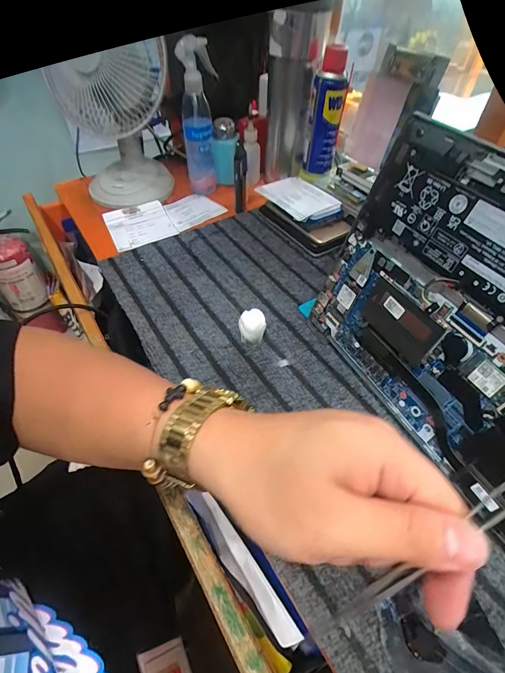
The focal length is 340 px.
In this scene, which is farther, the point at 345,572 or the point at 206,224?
the point at 206,224

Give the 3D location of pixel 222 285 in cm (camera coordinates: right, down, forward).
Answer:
(-4.3, -7.2, 48.3)

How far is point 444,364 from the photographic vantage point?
0.944 ft

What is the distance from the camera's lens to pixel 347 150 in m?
0.56

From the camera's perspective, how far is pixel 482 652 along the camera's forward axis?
23.5 cm

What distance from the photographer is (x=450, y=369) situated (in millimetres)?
283

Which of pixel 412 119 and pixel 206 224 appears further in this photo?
pixel 206 224

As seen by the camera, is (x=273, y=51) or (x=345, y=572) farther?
(x=273, y=51)

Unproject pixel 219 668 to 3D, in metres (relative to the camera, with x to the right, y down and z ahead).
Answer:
(-0.066, 0.664, 0.684)

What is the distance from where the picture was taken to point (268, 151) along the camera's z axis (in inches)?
25.18

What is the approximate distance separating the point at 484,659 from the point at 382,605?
2.69 inches

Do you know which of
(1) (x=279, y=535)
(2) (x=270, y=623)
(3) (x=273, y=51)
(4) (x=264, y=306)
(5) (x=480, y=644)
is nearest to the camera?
(1) (x=279, y=535)

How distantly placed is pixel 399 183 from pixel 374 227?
0.148 feet

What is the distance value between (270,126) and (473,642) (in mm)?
695

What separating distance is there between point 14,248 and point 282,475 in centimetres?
131.5

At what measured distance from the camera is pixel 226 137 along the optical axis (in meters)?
0.62

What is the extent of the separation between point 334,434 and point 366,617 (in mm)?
183

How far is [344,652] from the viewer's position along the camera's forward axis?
23.6 centimetres

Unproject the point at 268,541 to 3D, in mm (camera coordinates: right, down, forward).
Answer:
(8, 94, 157)

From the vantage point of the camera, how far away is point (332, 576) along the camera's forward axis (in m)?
0.26

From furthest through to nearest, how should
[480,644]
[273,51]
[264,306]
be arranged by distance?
1. [273,51]
2. [264,306]
3. [480,644]

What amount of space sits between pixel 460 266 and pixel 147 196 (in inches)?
21.76

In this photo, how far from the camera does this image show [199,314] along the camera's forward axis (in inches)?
17.72
